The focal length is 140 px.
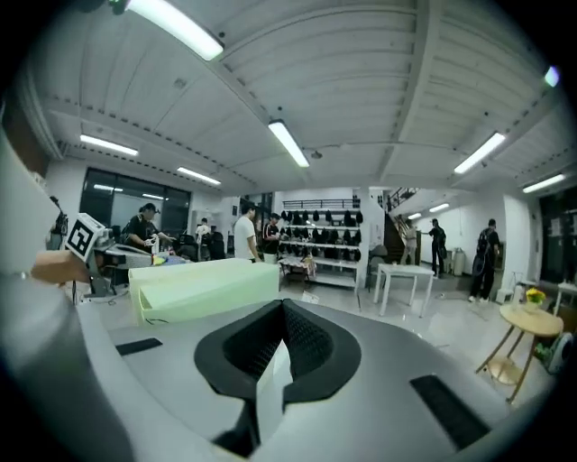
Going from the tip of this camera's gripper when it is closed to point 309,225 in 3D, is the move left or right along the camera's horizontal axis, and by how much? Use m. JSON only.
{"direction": "right", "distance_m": 0.571}

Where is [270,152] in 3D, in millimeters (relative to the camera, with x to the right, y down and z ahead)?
(-317, -1665, 2614)

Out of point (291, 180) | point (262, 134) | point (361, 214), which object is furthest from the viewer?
point (291, 180)

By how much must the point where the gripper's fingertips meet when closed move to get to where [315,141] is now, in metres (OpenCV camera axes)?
(0.541, -1.683, 2.038)

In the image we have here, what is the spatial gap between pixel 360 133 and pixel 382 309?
284.4 centimetres

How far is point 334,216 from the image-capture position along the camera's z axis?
311.3cm

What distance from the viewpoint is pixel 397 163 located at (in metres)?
2.31

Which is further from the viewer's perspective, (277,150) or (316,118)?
(277,150)

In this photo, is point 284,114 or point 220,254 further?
point 220,254

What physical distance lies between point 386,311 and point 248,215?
2821 millimetres

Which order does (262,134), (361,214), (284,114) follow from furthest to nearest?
1. (361,214)
2. (262,134)
3. (284,114)

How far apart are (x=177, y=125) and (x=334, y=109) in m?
2.48

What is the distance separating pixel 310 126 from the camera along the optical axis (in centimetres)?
180.7

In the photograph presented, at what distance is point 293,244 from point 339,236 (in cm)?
111.3

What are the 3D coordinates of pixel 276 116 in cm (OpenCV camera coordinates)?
(-14.1, -168.7, 164.0)

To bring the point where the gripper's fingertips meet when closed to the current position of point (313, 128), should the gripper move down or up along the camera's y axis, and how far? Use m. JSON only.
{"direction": "up", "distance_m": 1.699}

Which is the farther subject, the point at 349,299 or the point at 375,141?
the point at 349,299

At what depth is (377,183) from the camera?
304.3 cm

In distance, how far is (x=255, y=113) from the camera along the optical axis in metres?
1.37

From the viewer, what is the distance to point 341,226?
9.579 feet

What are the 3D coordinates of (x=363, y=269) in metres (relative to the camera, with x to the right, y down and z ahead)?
(1.843, 0.876, 2.927)

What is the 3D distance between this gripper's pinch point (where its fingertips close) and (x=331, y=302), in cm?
264.4

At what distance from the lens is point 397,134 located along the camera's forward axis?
4.843 feet

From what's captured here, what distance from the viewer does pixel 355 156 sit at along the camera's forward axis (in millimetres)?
2445

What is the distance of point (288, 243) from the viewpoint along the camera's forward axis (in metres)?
3.39

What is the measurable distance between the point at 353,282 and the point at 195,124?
4.44 metres

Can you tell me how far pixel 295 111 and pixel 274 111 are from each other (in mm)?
289
